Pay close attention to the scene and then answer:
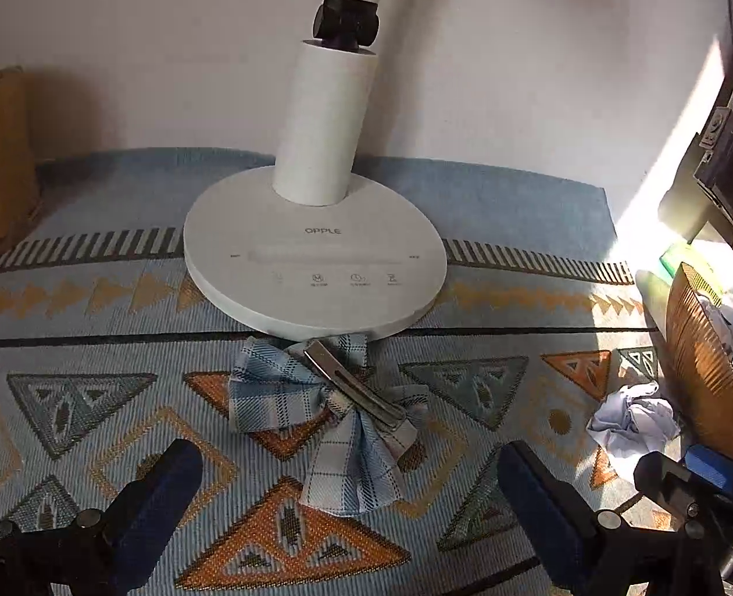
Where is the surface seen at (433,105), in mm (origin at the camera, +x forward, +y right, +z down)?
(256, 55, -157)

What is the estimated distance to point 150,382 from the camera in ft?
0.42

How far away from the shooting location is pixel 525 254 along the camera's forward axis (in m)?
0.28

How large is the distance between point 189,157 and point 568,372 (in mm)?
306

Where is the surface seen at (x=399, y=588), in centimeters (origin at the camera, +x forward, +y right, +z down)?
(9.6, 1.4, 10.3)

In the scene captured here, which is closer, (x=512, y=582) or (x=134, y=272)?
(x=512, y=582)

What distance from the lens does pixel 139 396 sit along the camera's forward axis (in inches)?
4.76

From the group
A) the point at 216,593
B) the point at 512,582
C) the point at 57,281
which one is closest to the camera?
the point at 216,593

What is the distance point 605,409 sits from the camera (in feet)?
0.52

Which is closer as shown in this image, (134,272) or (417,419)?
(417,419)

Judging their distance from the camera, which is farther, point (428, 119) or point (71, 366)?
point (428, 119)

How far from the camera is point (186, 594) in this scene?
0.08m

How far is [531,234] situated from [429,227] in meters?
0.13

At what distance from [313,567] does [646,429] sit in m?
0.17

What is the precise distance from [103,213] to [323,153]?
0.15 m

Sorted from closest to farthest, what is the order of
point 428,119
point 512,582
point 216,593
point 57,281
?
1. point 216,593
2. point 512,582
3. point 57,281
4. point 428,119

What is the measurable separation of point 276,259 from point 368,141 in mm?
153

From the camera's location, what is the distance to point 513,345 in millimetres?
199

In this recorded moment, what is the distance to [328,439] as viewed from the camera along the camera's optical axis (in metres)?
0.12

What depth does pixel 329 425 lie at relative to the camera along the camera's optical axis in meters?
0.14

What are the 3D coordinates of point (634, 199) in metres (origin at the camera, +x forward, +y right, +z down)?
(0.363, 0.354, -0.141)

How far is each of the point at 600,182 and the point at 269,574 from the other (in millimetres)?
456

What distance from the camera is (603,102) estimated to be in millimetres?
261
